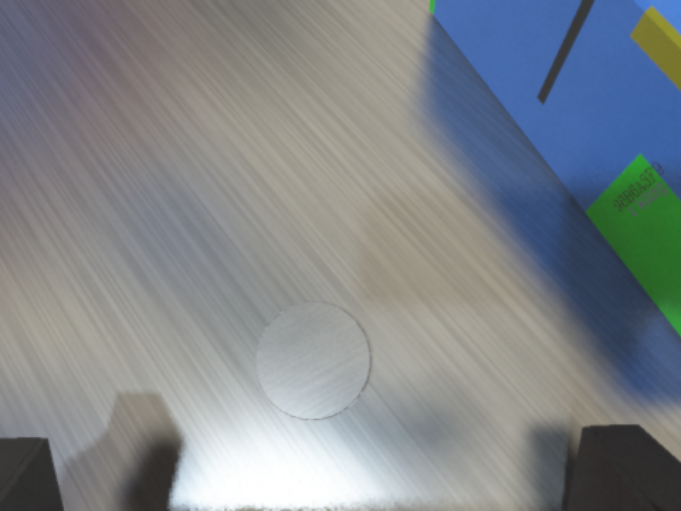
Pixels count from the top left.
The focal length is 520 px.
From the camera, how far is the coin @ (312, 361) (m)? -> Somewhere near 0.111 meters.
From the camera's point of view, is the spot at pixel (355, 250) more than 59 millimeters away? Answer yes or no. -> yes
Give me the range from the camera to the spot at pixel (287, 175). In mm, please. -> The camera is 127 millimeters from the spot at pixel (287, 175).
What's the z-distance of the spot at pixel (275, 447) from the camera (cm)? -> Somewhere near 10.8 centimeters.
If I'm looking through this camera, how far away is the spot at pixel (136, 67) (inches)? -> Estimated at 5.5 inches.
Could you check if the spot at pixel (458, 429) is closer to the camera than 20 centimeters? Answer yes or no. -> yes
